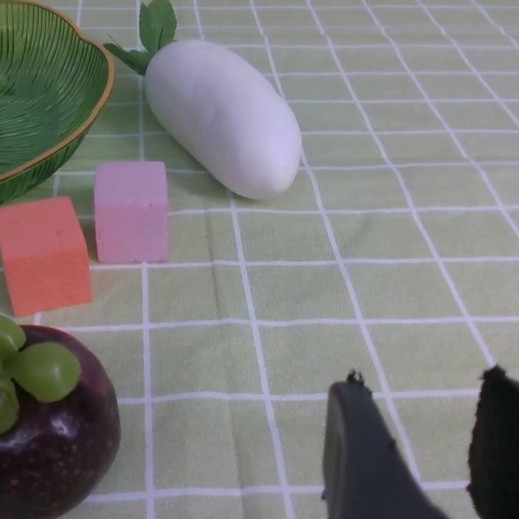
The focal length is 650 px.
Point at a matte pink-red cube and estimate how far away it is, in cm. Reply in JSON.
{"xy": [130, 184], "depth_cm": 30.0}
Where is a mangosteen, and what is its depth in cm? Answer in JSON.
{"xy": [18, 429], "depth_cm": 19.0}
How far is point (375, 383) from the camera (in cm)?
26.6
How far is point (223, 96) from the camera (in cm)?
33.0
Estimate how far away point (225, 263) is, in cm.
31.4
